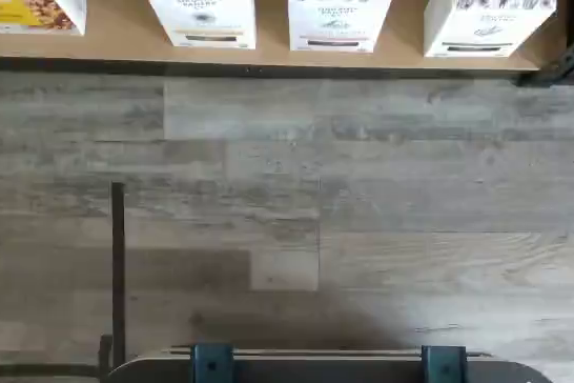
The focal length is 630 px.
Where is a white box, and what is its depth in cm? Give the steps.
Pixel: (472, 28)
Opposite edges: (425, 28), (537, 28)
Size in pixels = 537 - 425 = 112 px
Physical size ≈ 14.7 cm
Depth = focal length × physical size / size in pixels = 630 × 14.7 / 112 = 82.7 cm
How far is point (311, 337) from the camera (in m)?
0.989
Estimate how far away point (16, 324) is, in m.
1.007
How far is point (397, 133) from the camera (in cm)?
98.9
